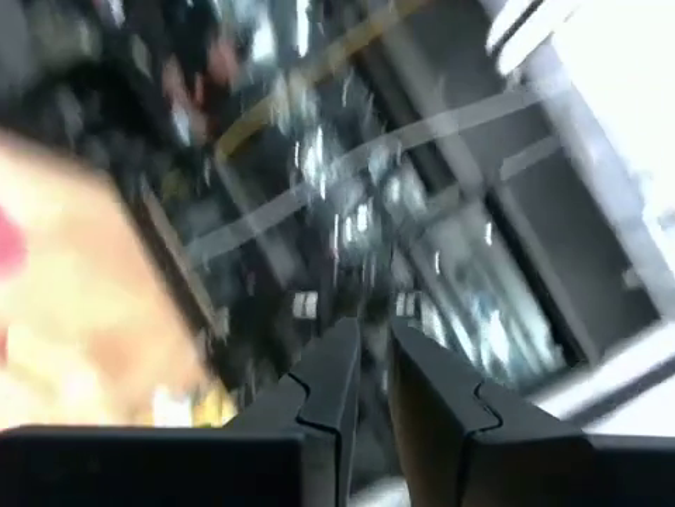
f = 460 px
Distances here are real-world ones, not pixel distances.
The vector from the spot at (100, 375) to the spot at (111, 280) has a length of 6.2 in.
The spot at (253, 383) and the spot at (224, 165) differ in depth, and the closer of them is the spot at (253, 383).
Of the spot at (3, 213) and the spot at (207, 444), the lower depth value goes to the spot at (207, 444).
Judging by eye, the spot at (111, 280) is 21.9 in from the camera.
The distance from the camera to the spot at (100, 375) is 17.0 in.
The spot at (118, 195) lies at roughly 28.8 in from the camera.
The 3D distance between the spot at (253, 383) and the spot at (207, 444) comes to 29.9 in.
